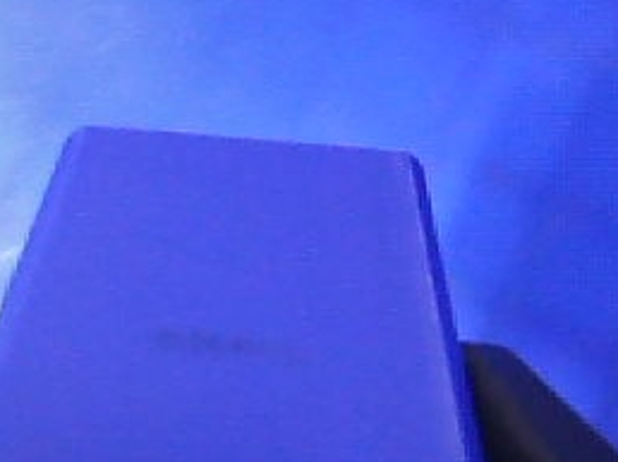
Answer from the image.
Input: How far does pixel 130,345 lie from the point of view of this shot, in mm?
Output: ~105 mm
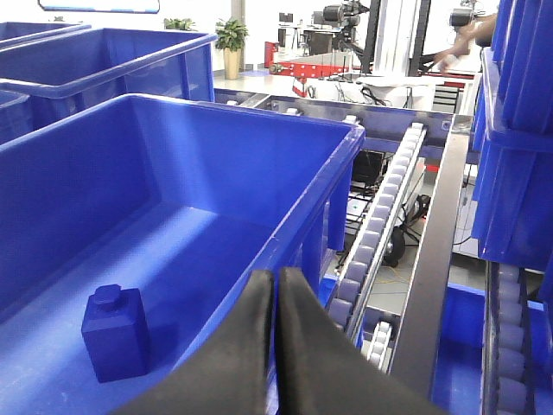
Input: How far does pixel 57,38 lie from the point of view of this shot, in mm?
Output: ~991 mm
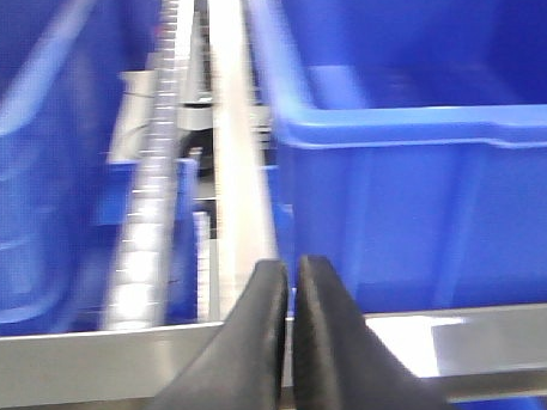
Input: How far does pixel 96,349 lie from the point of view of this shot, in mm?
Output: ~400 mm
